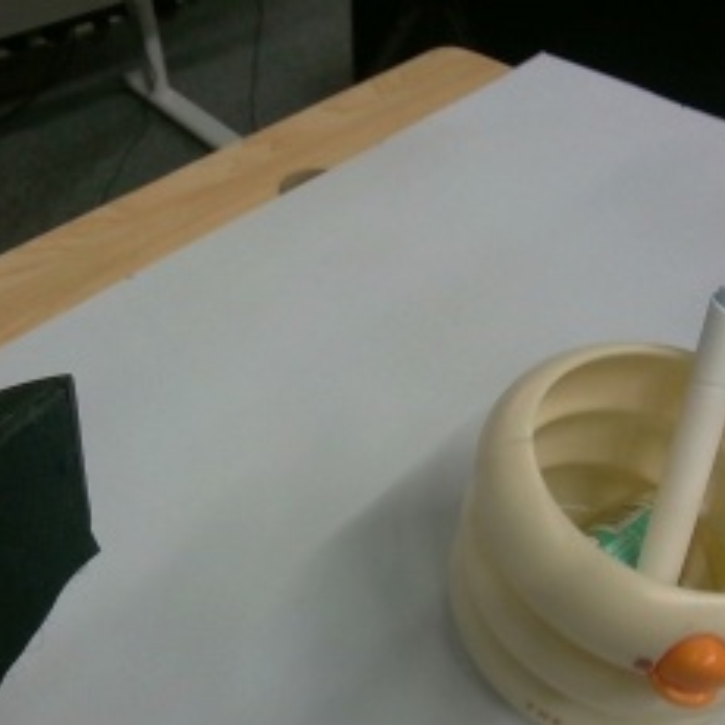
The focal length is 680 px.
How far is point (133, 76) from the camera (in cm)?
178.7
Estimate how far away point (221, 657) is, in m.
0.242
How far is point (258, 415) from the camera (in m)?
0.314
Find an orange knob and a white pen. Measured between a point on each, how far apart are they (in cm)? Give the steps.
Orange knob: pixel (695, 666), depth ≈ 15.3 cm
White pen: pixel (701, 425), depth ≈ 16.8 cm
Gap in the image plane ≈ 5.4 cm
Depth gap = 16.8 - 15.3 = 1.5 cm
Distance = sqrt(gap in the image plane^2 + depth gap^2) = sqrt(5.4^2 + 1.5^2) = 5.6 cm
